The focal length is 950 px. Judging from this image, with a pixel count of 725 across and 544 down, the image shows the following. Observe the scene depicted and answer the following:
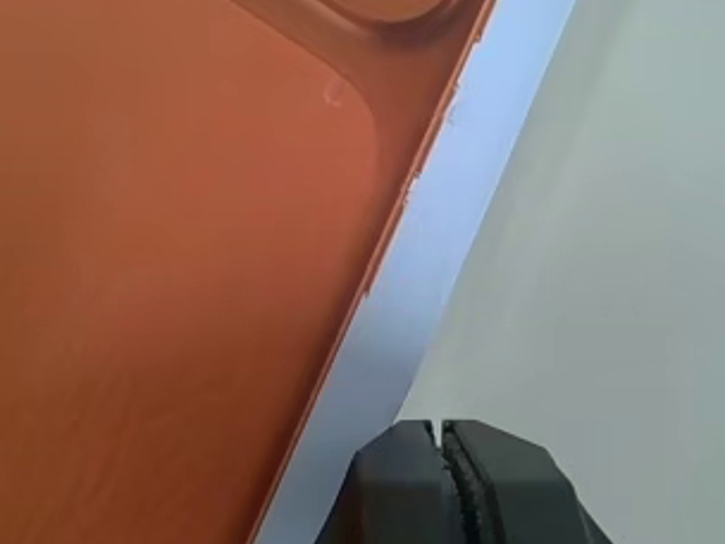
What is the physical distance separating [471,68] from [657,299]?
1.95 inches

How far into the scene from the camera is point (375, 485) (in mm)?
75

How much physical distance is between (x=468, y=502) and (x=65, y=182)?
5.1 cm

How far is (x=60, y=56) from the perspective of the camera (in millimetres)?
97

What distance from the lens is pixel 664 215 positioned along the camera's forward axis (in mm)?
141

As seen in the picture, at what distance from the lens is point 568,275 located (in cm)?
13.4

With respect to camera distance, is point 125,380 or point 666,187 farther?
point 666,187

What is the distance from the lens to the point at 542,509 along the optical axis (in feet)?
0.24

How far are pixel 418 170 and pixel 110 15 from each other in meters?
0.04

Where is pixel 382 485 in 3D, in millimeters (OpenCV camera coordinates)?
(2, 17, 75)

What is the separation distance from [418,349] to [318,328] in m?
0.01

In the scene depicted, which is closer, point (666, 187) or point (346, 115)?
point (346, 115)

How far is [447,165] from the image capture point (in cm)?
10.6

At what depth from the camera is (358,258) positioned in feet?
0.33

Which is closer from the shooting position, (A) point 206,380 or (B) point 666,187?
(A) point 206,380

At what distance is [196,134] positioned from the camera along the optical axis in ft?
0.33

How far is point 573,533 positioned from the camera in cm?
7.1

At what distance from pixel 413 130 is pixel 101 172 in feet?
0.11

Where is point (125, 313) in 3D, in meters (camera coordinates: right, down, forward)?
(-0.024, 0.004, 0.095)

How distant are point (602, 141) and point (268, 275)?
0.213ft

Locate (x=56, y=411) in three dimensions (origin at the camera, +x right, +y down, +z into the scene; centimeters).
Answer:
(-3.0, 1.4, 9.1)
